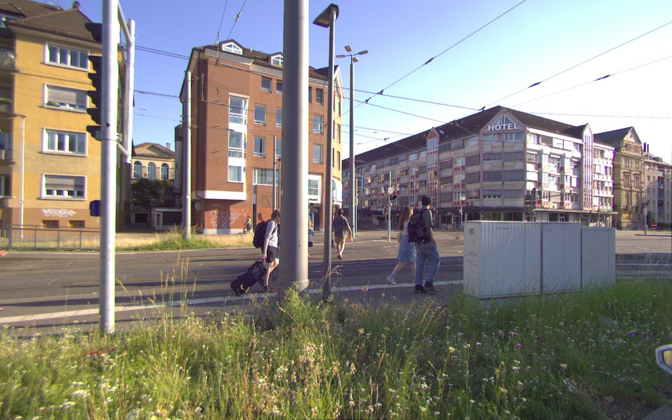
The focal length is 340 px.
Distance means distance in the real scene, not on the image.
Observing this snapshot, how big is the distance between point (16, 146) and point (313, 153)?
98.3 feet

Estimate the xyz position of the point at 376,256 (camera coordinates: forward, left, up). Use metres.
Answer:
(12.51, -1.39, -1.52)

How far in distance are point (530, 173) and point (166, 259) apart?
2377 inches

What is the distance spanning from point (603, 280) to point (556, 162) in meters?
66.7

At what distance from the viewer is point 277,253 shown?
174 inches

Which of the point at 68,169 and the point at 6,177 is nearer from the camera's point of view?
the point at 68,169

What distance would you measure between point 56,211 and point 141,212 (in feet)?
180

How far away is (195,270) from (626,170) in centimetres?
9559

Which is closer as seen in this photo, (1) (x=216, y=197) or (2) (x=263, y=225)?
(2) (x=263, y=225)

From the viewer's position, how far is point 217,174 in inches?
1295

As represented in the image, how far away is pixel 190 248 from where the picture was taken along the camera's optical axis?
1492 centimetres

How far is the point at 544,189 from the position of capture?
5936cm

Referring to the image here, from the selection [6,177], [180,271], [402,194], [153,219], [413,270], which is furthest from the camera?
[402,194]

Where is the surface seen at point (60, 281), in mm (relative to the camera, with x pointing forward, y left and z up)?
(7443, 6003, -1424)

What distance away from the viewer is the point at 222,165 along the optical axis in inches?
1305

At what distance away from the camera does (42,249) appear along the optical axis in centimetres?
1293

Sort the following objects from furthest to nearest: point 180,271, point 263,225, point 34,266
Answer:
point 34,266 → point 180,271 → point 263,225

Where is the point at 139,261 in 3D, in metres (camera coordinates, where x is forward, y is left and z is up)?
(10.63, 6.14, -1.44)

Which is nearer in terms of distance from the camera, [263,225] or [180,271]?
[263,225]

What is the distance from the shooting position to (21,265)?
31.8 ft

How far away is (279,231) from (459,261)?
2.45 meters

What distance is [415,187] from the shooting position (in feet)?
244

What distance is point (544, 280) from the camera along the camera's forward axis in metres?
5.36
